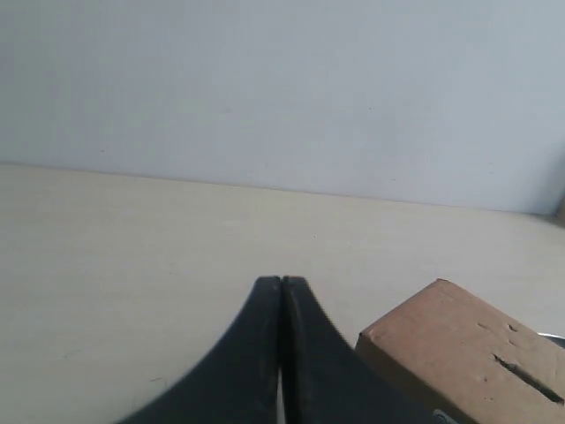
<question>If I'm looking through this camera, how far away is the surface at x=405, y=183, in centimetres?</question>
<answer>Around 79.1 centimetres.</answer>
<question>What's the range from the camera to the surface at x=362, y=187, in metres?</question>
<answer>Its depth is about 0.771 metres.</answer>
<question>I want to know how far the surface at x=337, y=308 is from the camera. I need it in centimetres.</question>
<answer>47.0 centimetres, roughly.</answer>
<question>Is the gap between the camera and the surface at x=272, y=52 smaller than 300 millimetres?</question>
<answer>Nope.</answer>
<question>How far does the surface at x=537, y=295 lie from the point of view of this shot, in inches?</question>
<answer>Roughly 23.7 inches.</answer>
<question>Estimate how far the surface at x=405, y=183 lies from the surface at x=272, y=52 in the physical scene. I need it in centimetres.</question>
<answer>It comes to 34.9 centimetres.</answer>
